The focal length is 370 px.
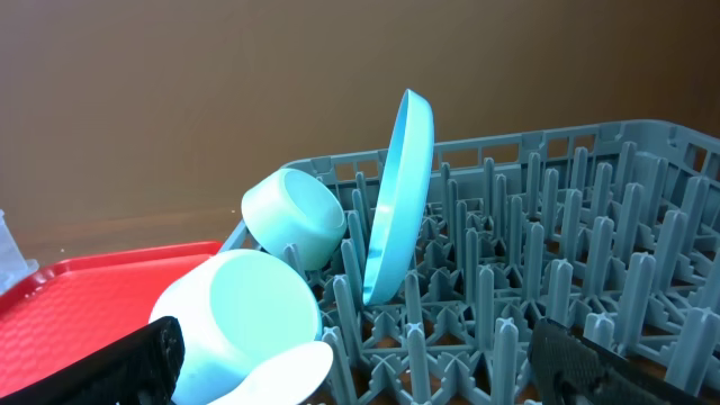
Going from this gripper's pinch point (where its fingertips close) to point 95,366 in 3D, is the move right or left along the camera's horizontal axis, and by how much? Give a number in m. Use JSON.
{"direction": "left", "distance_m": 0.047}

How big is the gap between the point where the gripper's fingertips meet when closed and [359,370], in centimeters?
22.8

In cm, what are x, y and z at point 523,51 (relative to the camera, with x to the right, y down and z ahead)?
(24.7, -22.2, 53.4)

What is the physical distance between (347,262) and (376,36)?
1.207 feet

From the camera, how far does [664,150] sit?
1.424 ft

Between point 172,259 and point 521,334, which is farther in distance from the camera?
point 172,259

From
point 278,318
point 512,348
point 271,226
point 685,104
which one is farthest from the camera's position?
point 685,104

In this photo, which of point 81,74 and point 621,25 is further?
point 81,74

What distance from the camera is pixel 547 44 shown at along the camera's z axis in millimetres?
528

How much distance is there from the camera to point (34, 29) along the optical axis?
0.557 m

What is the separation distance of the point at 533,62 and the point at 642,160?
201mm

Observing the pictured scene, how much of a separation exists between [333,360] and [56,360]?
0.330 m

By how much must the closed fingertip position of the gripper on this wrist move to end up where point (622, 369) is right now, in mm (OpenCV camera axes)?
(49, -4, -29)

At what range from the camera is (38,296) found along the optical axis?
0.484 meters

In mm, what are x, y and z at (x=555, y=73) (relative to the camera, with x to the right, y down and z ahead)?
(299, -192, 544)

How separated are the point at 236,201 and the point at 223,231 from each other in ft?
0.307

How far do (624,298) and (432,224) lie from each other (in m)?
0.221

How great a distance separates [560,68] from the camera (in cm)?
54.0

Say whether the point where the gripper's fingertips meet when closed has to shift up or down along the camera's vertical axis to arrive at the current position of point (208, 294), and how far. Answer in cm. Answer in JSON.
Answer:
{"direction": "down", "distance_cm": 2.2}

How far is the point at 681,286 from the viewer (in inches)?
12.74

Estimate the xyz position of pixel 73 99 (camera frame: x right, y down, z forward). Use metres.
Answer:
(-0.469, -0.170, 0.599)

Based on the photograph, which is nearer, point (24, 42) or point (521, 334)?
point (521, 334)

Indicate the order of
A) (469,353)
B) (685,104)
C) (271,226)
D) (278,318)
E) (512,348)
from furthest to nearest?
(685,104)
(271,226)
(469,353)
(278,318)
(512,348)

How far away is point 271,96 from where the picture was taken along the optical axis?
0.582m

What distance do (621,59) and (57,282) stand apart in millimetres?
872

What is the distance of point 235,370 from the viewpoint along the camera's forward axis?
0.209m

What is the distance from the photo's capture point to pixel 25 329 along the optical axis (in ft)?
1.396
